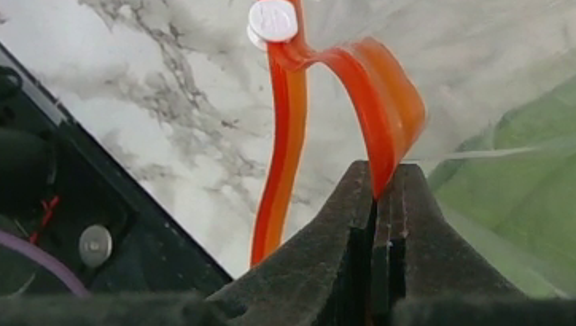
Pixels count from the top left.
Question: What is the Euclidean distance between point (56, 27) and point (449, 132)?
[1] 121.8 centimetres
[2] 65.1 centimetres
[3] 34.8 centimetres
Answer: [3] 34.8 centimetres

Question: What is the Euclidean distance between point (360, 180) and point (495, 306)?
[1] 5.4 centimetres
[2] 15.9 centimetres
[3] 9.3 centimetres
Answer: [3] 9.3 centimetres

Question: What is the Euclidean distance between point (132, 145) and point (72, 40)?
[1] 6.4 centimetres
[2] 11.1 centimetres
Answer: [2] 11.1 centimetres

